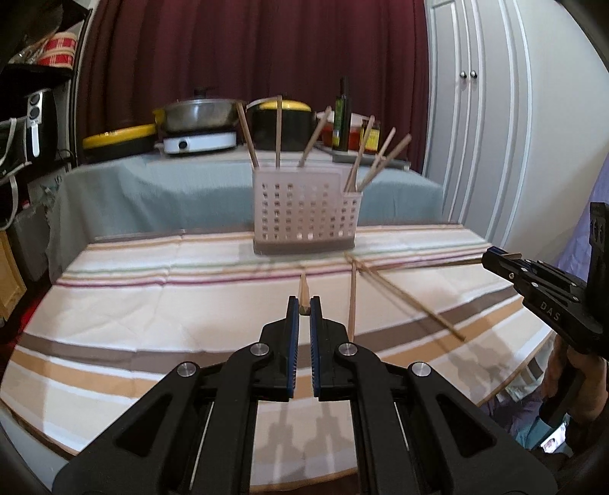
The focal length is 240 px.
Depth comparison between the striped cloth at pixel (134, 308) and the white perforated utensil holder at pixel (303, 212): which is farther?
The white perforated utensil holder

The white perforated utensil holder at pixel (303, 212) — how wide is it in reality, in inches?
Around 7.0 inches

